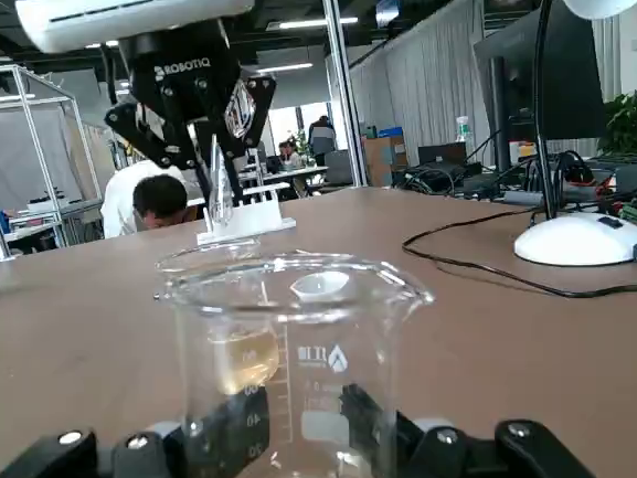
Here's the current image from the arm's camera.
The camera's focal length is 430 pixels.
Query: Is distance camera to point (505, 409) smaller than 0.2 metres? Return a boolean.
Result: False
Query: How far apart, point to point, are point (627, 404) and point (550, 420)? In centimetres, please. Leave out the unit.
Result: 4.4
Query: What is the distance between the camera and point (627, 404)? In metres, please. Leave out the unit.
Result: 0.227
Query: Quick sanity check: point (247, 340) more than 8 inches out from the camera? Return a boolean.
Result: False
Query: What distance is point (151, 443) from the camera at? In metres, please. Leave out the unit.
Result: 0.115
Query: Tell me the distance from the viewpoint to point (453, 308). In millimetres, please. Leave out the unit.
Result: 389
